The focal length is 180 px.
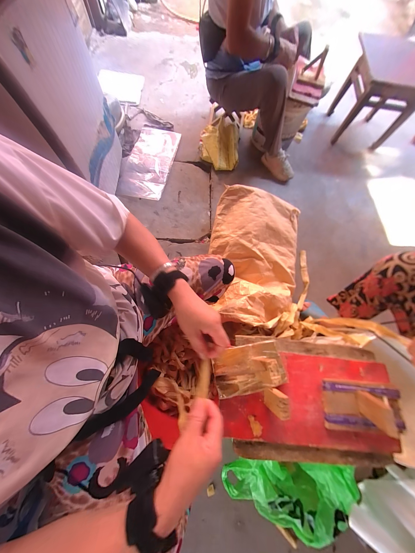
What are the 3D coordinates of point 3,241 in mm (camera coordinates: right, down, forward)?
(-186, -32, 161)

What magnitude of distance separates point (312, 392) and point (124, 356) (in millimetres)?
402

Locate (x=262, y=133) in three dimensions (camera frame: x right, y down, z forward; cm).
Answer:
(31.4, -81.7, 100.5)

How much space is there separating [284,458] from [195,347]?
30.4cm

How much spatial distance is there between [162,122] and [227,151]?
0.537 metres

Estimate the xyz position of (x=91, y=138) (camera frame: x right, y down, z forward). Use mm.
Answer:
(-458, -544, 697)

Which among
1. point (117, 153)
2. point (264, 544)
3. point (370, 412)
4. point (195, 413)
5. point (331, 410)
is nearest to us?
point (195, 413)

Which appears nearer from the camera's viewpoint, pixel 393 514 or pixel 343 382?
pixel 343 382

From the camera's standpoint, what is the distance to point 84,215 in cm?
24.0

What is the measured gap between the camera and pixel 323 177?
1.075m

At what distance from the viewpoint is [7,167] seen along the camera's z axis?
0.526ft

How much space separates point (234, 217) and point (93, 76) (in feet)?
2.753

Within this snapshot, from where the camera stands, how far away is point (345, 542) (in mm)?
626

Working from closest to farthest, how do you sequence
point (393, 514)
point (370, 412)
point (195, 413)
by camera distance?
1. point (195, 413)
2. point (370, 412)
3. point (393, 514)

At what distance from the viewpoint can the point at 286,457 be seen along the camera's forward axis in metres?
0.353

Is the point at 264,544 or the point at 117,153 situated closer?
the point at 264,544

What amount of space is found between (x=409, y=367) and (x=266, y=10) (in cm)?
163.2

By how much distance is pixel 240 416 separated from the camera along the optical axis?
1.172 feet

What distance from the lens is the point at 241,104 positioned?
891 mm

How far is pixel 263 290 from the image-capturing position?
0.715m

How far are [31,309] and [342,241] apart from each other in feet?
4.086

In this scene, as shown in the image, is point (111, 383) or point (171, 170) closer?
point (111, 383)

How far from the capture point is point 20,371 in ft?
0.632
